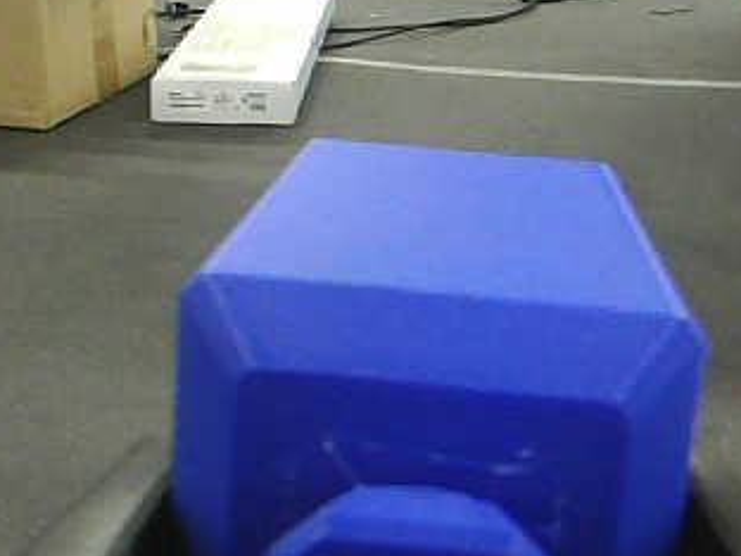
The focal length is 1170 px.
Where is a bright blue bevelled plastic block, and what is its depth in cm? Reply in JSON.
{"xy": [442, 390], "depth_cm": 9.3}
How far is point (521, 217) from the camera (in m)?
0.126
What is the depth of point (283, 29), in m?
1.318
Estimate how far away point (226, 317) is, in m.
0.098
